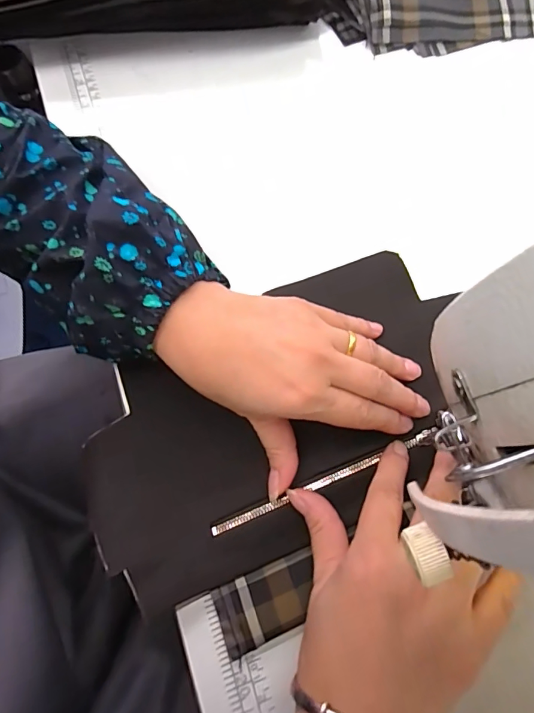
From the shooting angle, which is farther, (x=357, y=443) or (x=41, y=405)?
(x=41, y=405)

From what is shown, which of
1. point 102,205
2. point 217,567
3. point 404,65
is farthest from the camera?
point 404,65

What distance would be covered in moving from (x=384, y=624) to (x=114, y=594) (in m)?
0.30

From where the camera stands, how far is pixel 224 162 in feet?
1.46

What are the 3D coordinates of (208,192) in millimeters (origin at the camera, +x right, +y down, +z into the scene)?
(-62, -179, 466)

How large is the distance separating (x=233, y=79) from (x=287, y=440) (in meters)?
0.32

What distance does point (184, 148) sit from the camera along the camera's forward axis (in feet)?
1.41

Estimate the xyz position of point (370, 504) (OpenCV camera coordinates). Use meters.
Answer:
(0.059, 0.081, 0.247)

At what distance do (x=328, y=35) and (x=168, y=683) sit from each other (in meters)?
0.60

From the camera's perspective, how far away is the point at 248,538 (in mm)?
285

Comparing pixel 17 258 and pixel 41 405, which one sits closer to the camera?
pixel 17 258

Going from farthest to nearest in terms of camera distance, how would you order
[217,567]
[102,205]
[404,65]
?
[404,65] → [217,567] → [102,205]

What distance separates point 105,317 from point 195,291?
5.2 centimetres

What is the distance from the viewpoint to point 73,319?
26.3 cm

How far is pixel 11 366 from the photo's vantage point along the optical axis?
0.49 meters

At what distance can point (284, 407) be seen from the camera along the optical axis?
0.820 feet

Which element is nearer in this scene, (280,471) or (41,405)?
(280,471)

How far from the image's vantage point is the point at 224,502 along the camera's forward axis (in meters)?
0.30

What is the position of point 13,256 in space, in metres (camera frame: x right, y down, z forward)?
(-0.161, -0.065, 0.289)

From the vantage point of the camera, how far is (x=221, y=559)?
0.28 m

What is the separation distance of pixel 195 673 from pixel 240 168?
1.379 feet

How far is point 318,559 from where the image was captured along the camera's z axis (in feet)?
0.84

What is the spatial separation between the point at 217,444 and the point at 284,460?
54 mm
